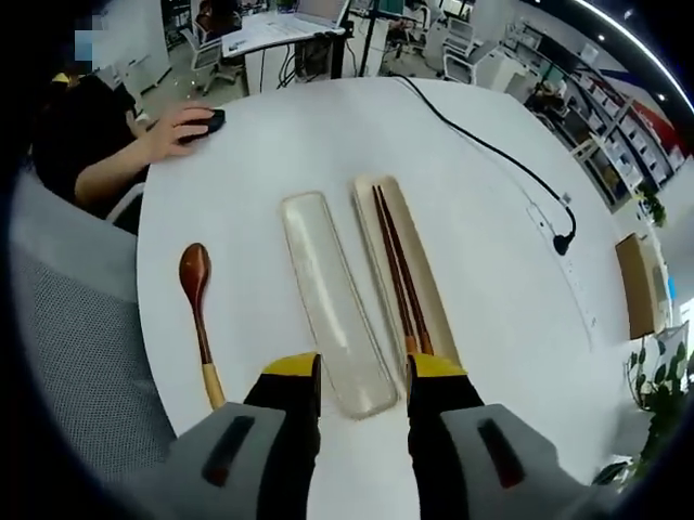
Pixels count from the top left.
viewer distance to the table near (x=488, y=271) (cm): 25
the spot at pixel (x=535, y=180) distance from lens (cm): 36
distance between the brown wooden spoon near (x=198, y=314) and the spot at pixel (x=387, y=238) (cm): 21
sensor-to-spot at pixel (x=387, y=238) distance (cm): 24
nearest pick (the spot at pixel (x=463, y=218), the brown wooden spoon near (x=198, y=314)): brown wooden spoon near (x=198, y=314)
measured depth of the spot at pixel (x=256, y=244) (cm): 23
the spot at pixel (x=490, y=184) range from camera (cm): 32
